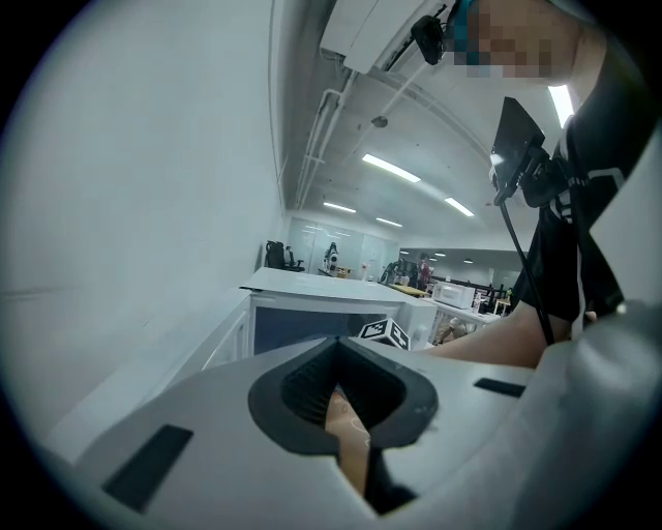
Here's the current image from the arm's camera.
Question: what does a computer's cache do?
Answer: it keeps recently or often used data close by so the computer can get to it faster.

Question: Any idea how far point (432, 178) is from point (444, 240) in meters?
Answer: Roughly 2.38 m.

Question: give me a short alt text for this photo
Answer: fisheye view of a person in a bright white workspace

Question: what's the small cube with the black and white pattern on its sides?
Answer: it looks like a cube with printed tracking markers on it.

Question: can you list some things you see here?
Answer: there's a person in dark clothes, a white wall, ceiling lights, pipes, an office chair and some cluttered tables.

